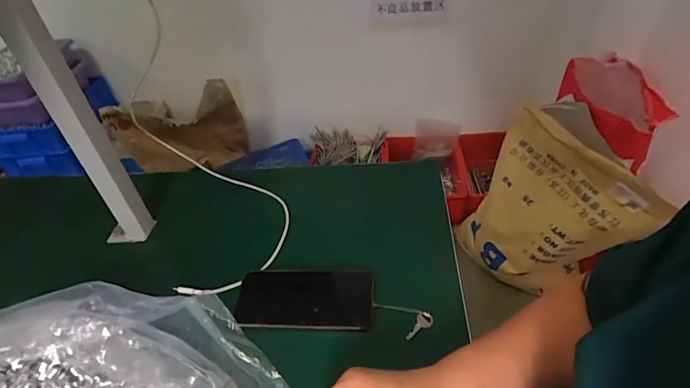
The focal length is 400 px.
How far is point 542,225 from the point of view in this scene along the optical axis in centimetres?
108.4

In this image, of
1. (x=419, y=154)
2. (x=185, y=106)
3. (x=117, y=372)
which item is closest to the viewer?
(x=117, y=372)

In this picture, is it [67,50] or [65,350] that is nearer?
[65,350]

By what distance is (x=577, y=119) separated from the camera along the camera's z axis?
111.8 centimetres

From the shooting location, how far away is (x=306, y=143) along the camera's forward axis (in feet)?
5.37

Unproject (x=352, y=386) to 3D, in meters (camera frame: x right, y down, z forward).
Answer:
(0.006, 0.153, 0.319)

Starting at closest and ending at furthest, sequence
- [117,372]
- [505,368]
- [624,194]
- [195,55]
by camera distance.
[505,368] → [117,372] → [624,194] → [195,55]

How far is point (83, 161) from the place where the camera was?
48.5cm

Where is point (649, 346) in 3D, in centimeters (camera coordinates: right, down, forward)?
(15.9, 8.0, 21.0)

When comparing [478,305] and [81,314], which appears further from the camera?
[478,305]

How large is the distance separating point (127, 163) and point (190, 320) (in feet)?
3.75

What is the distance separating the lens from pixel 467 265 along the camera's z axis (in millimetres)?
1350

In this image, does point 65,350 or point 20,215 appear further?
point 20,215

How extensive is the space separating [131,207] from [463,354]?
450mm

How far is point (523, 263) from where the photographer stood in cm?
112.7

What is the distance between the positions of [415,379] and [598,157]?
910 mm

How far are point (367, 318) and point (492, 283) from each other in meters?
1.02

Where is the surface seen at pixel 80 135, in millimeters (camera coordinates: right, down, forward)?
(-302, -66, 458)

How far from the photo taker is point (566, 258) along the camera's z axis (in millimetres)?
1083

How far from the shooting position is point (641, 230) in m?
0.96

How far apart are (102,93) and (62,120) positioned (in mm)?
1270

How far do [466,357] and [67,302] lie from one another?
0.38 metres

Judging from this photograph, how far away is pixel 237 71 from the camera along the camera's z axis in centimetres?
123.3
